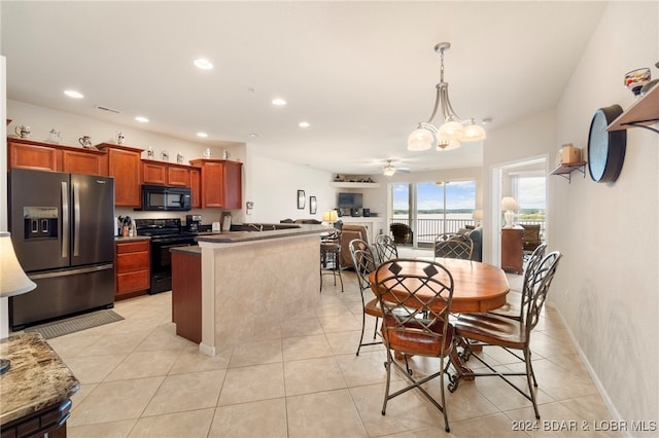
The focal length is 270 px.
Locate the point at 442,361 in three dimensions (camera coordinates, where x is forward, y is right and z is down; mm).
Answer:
(1644, 684, 865)

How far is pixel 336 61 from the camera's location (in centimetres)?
248

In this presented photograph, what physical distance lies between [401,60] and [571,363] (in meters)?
2.99

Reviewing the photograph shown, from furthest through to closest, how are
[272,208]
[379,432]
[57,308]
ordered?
[272,208] > [57,308] > [379,432]

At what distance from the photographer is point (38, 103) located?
3.49 metres

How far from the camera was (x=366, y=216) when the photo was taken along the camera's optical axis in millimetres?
10086

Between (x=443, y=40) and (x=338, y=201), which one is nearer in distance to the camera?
(x=443, y=40)

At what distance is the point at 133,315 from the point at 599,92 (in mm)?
5172

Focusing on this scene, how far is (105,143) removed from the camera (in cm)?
395

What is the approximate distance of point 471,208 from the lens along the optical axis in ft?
28.9

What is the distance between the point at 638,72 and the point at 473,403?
6.85ft

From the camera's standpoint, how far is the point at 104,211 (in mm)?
3535

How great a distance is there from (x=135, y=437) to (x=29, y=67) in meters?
3.41

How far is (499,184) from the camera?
14.9 feet

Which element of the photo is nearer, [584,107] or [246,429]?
[246,429]

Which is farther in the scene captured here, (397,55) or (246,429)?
(397,55)

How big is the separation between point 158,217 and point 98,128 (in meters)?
1.59

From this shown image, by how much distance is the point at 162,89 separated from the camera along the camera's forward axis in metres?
3.08

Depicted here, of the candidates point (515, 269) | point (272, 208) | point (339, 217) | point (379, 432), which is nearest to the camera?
point (379, 432)

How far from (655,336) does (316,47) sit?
9.14 ft

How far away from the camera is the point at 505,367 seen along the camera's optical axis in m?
2.20

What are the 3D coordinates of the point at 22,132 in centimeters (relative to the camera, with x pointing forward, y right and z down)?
(330, -375, -106)

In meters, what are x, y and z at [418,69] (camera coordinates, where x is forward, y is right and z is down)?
(2.62, 0.86, -1.45)
